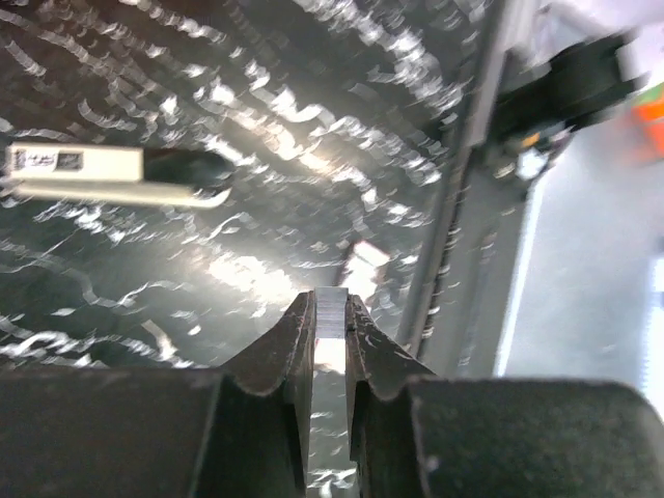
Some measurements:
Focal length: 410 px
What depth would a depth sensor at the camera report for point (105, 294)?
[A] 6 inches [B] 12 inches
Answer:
B
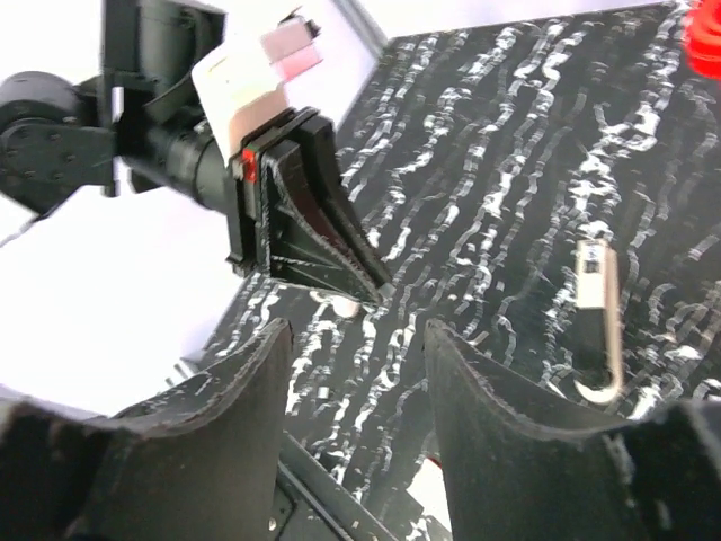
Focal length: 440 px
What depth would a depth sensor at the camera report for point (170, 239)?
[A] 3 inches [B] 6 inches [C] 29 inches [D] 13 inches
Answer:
C
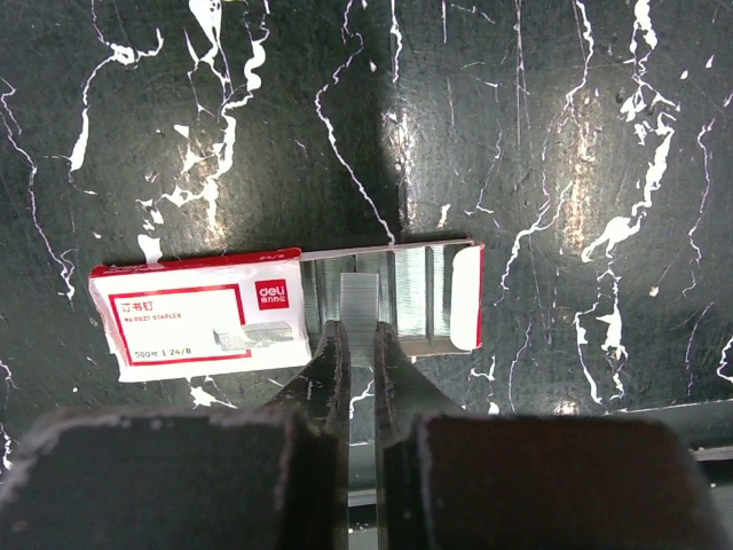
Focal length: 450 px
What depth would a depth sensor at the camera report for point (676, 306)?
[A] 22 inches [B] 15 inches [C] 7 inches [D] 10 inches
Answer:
C
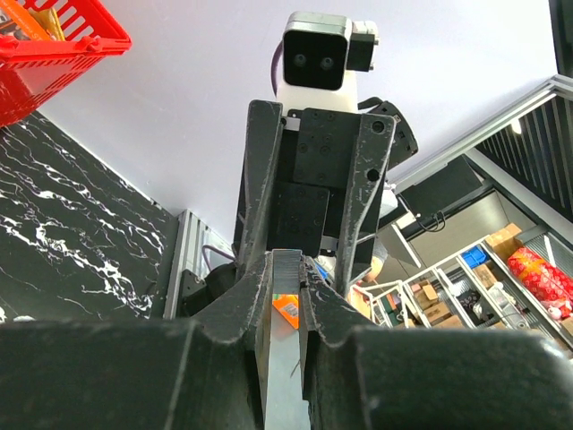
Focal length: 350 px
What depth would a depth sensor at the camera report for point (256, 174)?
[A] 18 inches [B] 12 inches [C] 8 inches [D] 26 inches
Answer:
C
